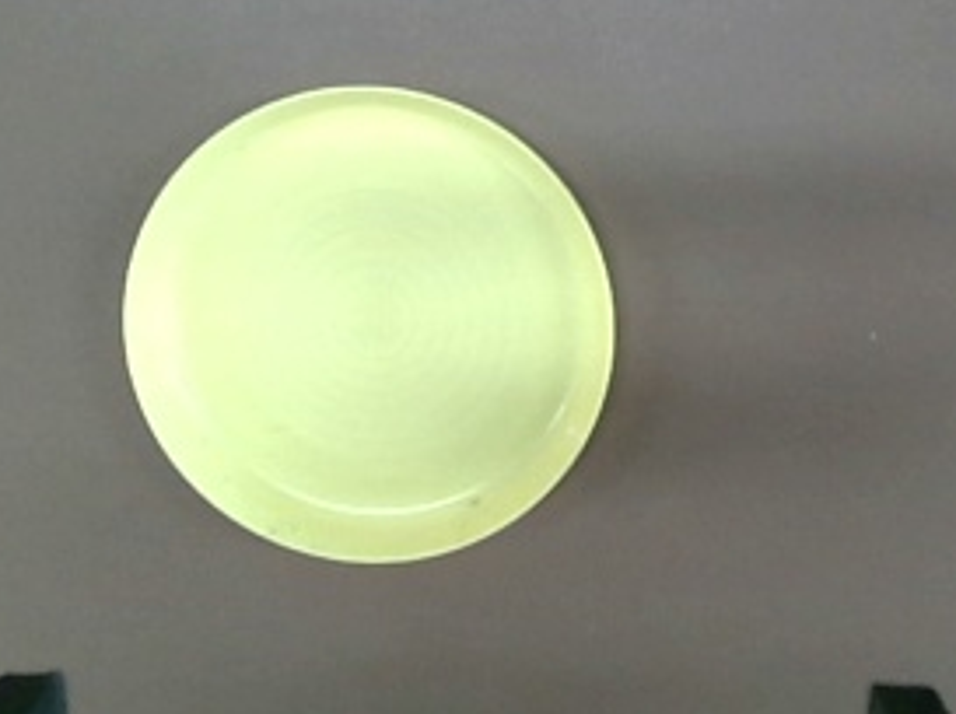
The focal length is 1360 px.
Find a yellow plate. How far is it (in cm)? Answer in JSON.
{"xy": [369, 302], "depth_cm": 52.3}
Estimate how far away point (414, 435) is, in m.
0.530
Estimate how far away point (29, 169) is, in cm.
51.5
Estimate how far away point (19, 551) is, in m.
0.540
